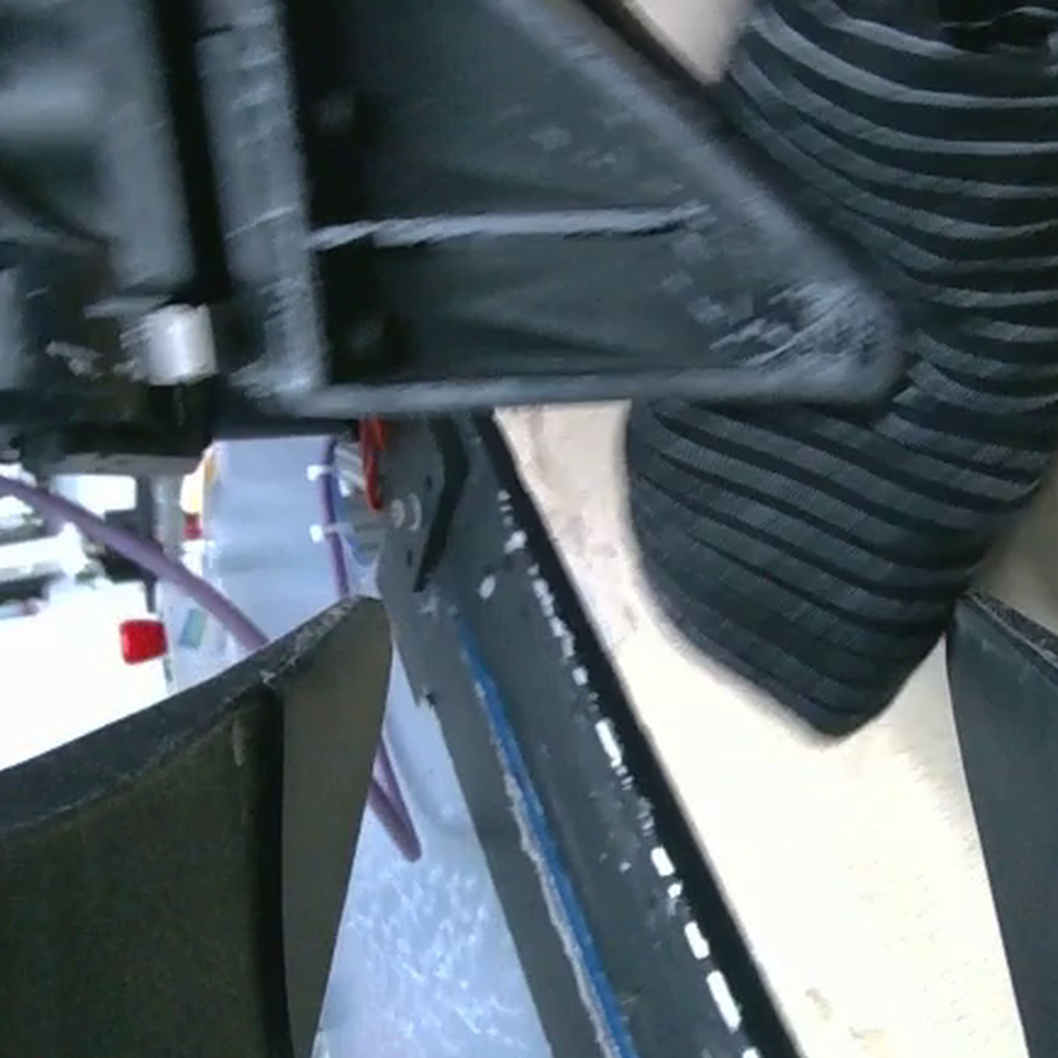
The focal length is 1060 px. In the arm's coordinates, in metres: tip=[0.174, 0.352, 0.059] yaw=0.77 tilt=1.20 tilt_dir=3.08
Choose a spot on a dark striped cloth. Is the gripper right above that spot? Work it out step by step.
Dark striped cloth: pixel (937, 88)
Where the gripper would land: (765, 602)
Error right in the picture ≈ 0.033 m
Error up in the picture ≈ 0.067 m
Picture right, in the arm's axes = (cos(yaw), sin(yaw)) = (cos(0.77), sin(0.77)) = (0.718, 0.696)
Picture up, in the arm's axes = (-sin(yaw), cos(yaw)) = (-0.696, 0.718)
Move = error right * picture right + error up * picture up = 0.033 * (0.718, 0.696) + 0.067 * (-0.696, 0.718) = (-0.023, 0.071) m
New position = tip + move = (0.174, 0.352) + (-0.023, 0.071) = (0.151, 0.423) m
Distance to move = sqrt((-0.023)^2 + 0.071^2) = 0.075 m
Lined up (within 0.02 m)? 0.075 >= 0.02, so no
